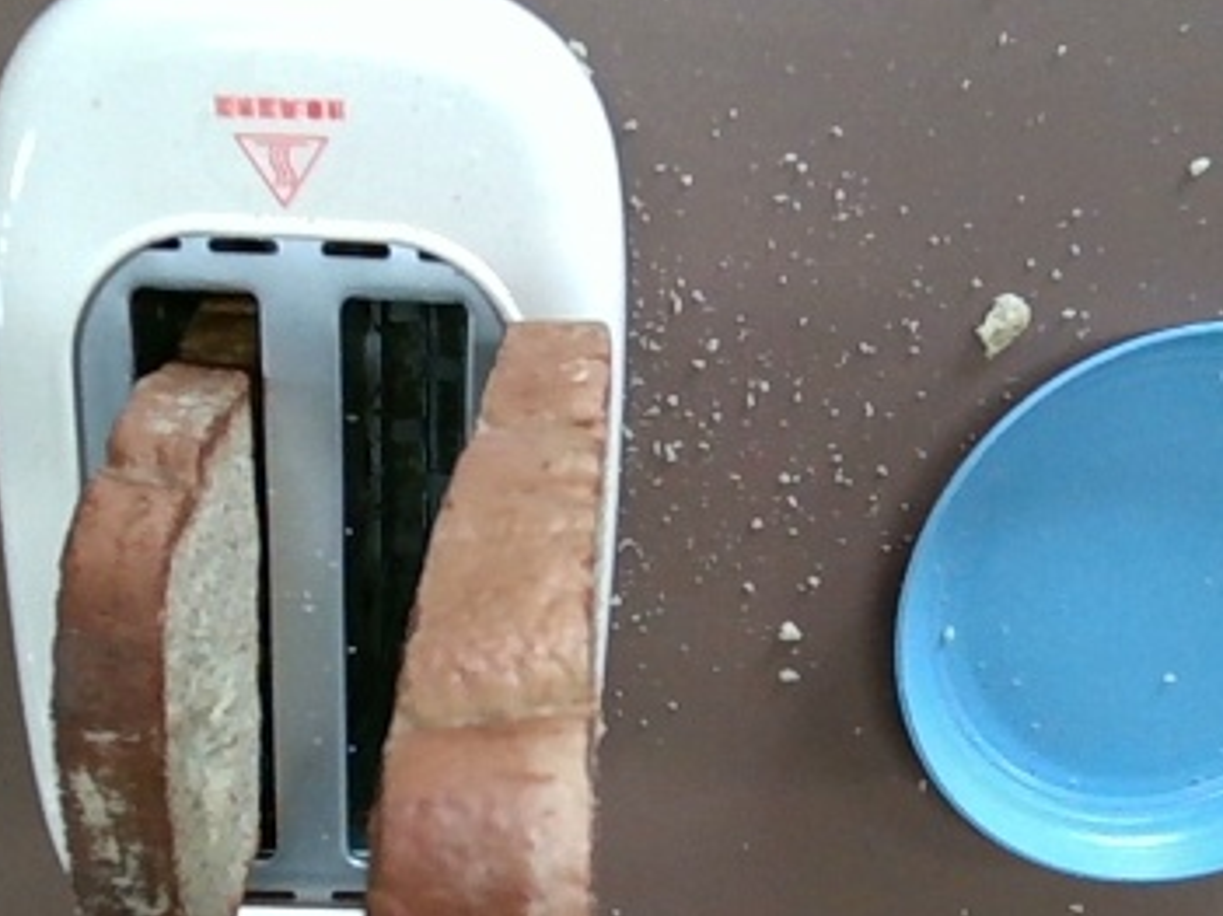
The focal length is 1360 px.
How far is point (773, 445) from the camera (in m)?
0.44
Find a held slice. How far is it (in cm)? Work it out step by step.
Location: (494, 826)
Edge pixels: (367, 885), (590, 888)
Apparent span = sqrt((590 - 367)^2 + (888 - 885)^2) = 223 px
Actual span: about 1.7 cm
Distance from the camera = focal length * actual span / apparent span = 1360 * 1.7 / 223 = 10.4 cm
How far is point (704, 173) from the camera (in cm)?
41.0
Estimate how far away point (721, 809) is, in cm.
48.9
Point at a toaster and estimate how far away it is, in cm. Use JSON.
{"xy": [319, 92], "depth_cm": 24.7}
